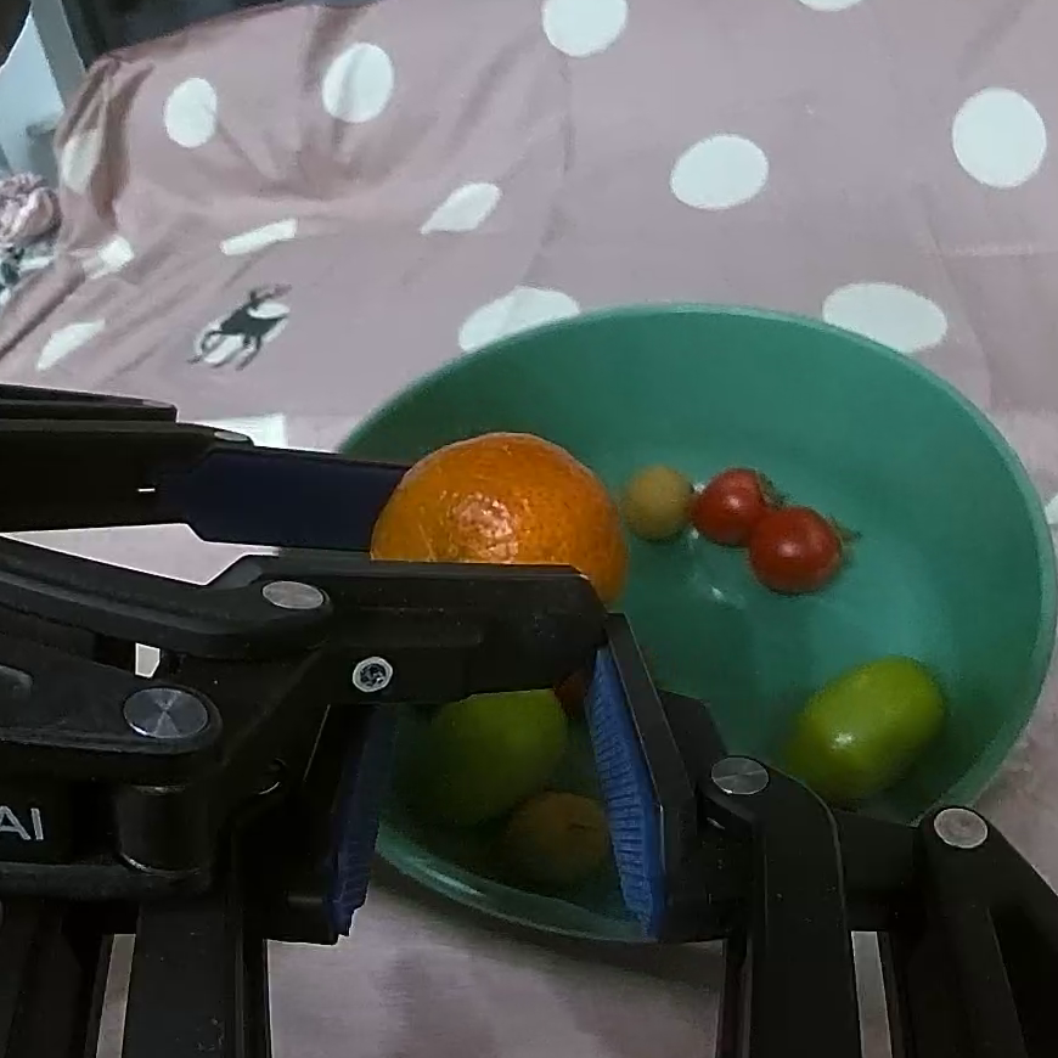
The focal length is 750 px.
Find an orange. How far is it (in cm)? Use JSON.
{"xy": [499, 495], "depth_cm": 12.2}
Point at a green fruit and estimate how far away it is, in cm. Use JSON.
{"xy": [864, 726], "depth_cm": 16.9}
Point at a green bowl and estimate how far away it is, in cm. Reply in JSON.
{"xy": [952, 567], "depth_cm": 19.3}
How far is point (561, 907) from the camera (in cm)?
11.6
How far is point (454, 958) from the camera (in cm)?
14.0
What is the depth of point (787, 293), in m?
0.389
